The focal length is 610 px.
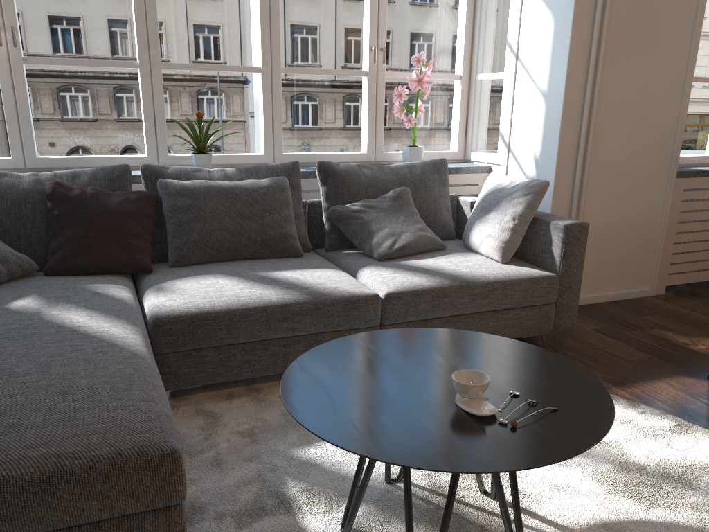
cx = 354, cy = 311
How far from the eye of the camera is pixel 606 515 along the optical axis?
1828 millimetres

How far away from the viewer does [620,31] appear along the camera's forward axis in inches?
133

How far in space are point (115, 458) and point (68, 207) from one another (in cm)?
175

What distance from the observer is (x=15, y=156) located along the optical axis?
10.7ft

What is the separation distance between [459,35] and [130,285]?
3158 cm

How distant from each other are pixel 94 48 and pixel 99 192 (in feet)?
187

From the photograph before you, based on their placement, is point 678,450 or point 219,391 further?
point 219,391

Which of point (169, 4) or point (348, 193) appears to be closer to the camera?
point (348, 193)

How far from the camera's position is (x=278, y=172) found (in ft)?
10.6

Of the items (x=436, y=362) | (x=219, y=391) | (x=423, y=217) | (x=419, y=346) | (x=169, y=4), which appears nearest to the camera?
(x=436, y=362)

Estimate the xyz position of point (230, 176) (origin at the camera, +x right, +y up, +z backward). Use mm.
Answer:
(-639, 694, -3147)

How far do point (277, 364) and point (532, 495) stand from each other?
3.68 feet

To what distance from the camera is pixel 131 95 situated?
52.7 metres

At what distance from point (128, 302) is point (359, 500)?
1295 millimetres

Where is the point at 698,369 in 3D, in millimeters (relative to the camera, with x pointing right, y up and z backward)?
(1637, -273, -2910)

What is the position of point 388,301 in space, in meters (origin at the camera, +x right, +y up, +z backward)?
(0.15, 0.04, -2.65)

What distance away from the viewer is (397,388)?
157cm

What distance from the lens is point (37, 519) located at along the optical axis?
1.32 meters

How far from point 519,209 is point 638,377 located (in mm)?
971

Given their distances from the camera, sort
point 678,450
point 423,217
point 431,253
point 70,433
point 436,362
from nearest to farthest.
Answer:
point 70,433 → point 436,362 → point 678,450 → point 431,253 → point 423,217

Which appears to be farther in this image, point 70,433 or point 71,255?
point 71,255

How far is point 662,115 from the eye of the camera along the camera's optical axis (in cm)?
367

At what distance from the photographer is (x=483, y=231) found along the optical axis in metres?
3.15
